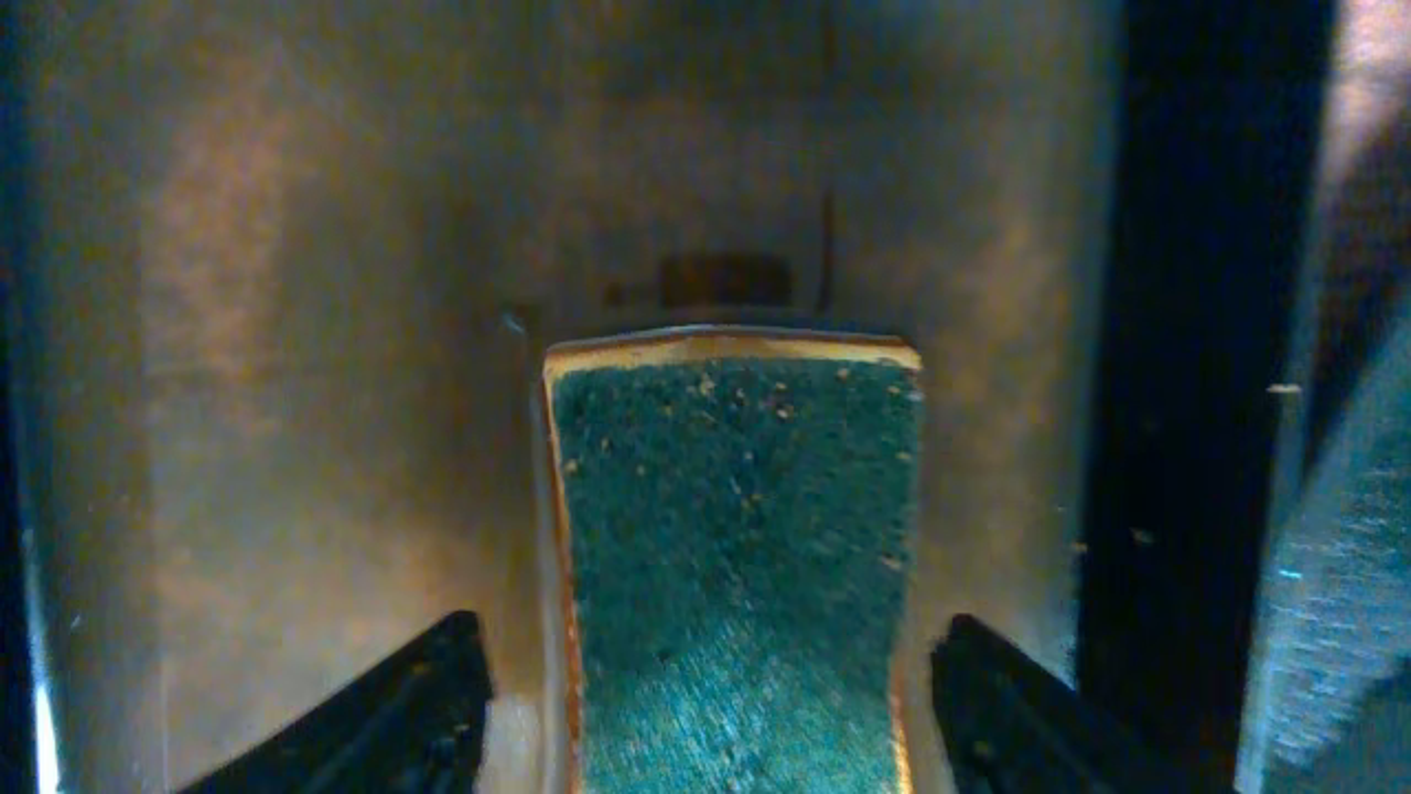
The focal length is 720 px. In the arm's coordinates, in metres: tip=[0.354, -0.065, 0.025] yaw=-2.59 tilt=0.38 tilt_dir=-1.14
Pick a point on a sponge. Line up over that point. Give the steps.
Sponge: at (737, 455)
Where the gripper would land: (704, 652)
Offset right in the picture: about 0.004 m
Offset up in the picture: about 0.027 m
Picture right, in the arm's axes = (cos(yaw), sin(yaw)) = (cos(-2.59), sin(-2.59)) = (-0.852, -0.524)
Picture up, in the arm's axes = (-sin(yaw), cos(yaw)) = (0.524, -0.852)
Move = offset right * picture right + offset up * picture up = 0.004 * (-0.852, -0.524) + 0.027 * (0.524, -0.852) = (0.011, -0.025) m
Goal = tip + move = (0.354, -0.065) + (0.011, -0.025) = (0.365, -0.090) m
Distance to move = sqrt(0.011^2 + (-0.025)^2) = 0.027 m
Already lined up (within 0.02 m)? 0.027 >= 0.02, so no
